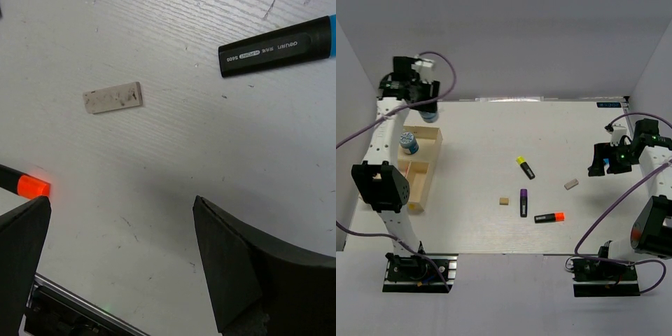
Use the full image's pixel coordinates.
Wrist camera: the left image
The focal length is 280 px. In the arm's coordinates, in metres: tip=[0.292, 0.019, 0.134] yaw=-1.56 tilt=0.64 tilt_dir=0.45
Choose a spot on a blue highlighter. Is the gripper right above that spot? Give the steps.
Blue highlighter: at (287, 45)
Going straight down, the gripper lands at: (166, 151)
Offset right in the picture ~ 0.087 m
Offset up in the picture ~ 0.089 m
Picture right, in the arm's axes = (cos(yaw), sin(yaw)) = (cos(-1.56), sin(-1.56)) = (0.011, -1.000)
Picture up, in the arm's axes = (-sin(yaw), cos(yaw)) = (1.000, 0.011)
Move = offset right * picture right + offset up * picture up = 0.087 * (0.011, -1.000) + 0.089 * (1.000, 0.011) = (0.090, -0.086) m
Goal = tip + move = (0.292, 0.019) + (0.090, -0.086) = (0.382, -0.067) m
Length of the move = sqrt(0.090**2 + (-0.086)**2) = 0.124 m
Lined up (within 0.02 m)? 0.124 >= 0.02, so no
